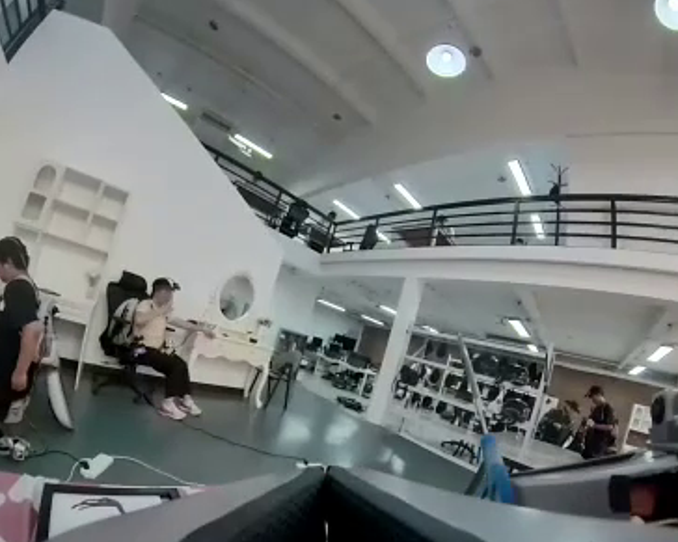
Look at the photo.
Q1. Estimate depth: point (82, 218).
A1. 209 cm.

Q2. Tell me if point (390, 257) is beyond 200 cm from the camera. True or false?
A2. True.

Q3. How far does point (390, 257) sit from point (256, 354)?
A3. 253 cm.

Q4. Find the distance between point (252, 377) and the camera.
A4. 320 cm.

